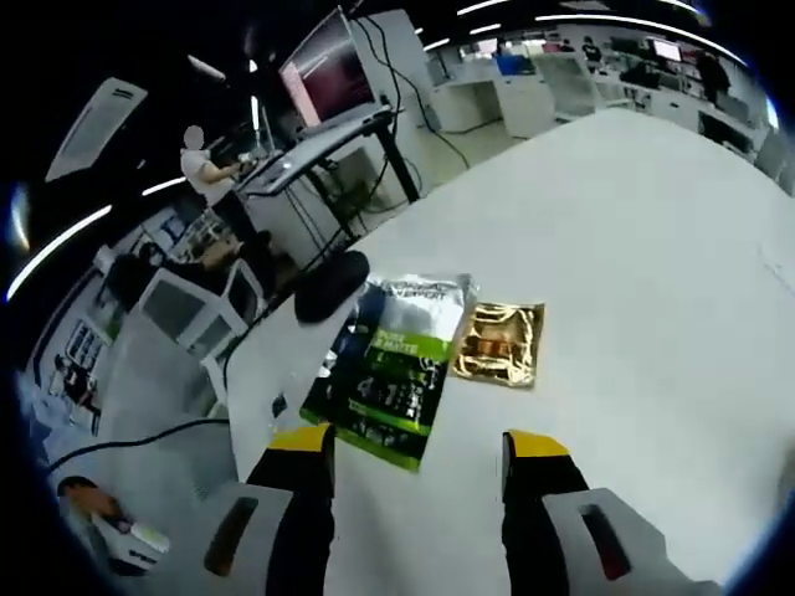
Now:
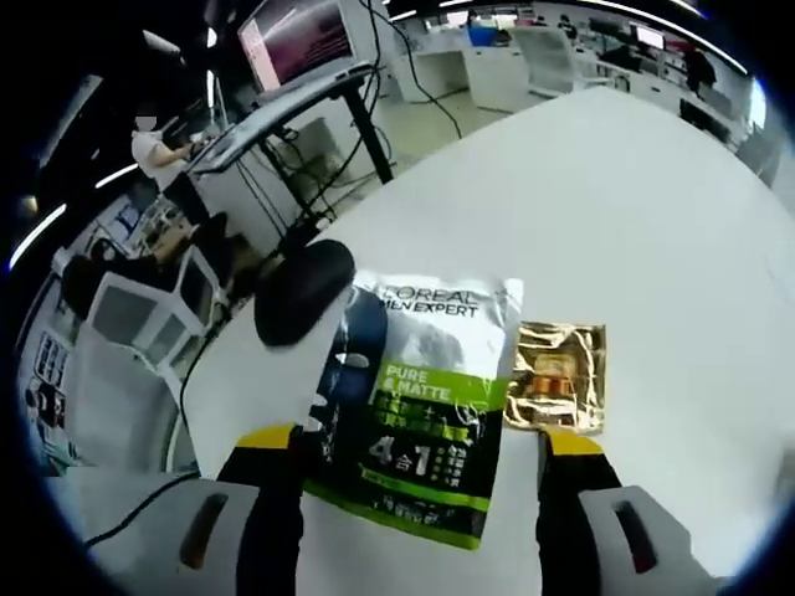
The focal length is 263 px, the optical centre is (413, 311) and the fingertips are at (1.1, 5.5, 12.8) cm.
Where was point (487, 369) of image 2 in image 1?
[446, 334]
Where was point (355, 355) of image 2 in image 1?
[361, 326]
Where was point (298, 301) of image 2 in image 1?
[327, 291]
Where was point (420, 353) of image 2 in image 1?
[402, 323]
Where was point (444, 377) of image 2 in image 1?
[416, 338]
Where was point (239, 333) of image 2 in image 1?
[279, 319]
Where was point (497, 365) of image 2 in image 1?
[454, 331]
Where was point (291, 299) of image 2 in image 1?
[322, 291]
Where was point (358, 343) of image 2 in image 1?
[364, 318]
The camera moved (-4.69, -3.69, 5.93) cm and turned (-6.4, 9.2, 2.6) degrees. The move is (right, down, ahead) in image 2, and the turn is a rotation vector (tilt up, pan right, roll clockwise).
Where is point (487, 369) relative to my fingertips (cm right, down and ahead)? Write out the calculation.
In image 1: (446, 334)
Lens distortion: small
Corrected for the turn = (446, 334) rotated by (6.4, -9.2, -2.6) degrees = (404, 304)
Parallax in x = 404 − 487 = -83 px
Pixels from centre = 404 − 413 = -9 px
Depth = (focal length × move right − pixels from centre × move ahead) ÷ parallax = (263 × (-4.69) − (-9) × 5.93) ÷ (-83) = (-1233.47 − (-53.37)) ÷ (-83) = -1180.1 ÷ (-83) = 14.2 cm
Right of the camera ≈ 4.2 cm
Down from the camera ≈ 3.3 cm
From the fingertips = (right, down, depth) − fingertips = (4.2, 3.3, 14.2) − (1.1, 5.5, 12.8) = (3.1, -2.2, 1.4) cm
If I closed now, would that point be between the fingertips? no
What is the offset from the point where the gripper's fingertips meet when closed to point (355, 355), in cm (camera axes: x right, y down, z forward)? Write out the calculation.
In image 1: (361, 326)
Lens distortion: small
Corrected for the turn = (361, 326) rotated by (6.4, -9.2, -2.6) degrees = (315, 300)
Parallax in y = 300 − 355 = -55 px
Pixels from centre = 300 − 311 = -11 px
Depth = (focal length × move down − pixels from centre × move ahead) ÷ parallax = (263 × (-3.69) − (-11) × 5.93) ÷ (-55) = (-970.47 − (-65.23)) ÷ (-55) = -905.24 ÷ (-55) = 16.5 cm
Right of the camera = (x − centre x) × depth ÷ focal length = (355 − 413) × 16.5 ÷ 263 = -3.6 cm
Down from the camera = (y − centre y) × depth ÷ focal length = (355 − 311) × 16.5 ÷ 263 = 2.8 cm
From the fingertips = (right, down, depth) − fingertips = (-3.6, 2.8, 16.5) − (1.1, 5.5, 12.8) = (-4.7, -2.7, 3.7) cm
If I closed now, would that point be between the fingertips? no
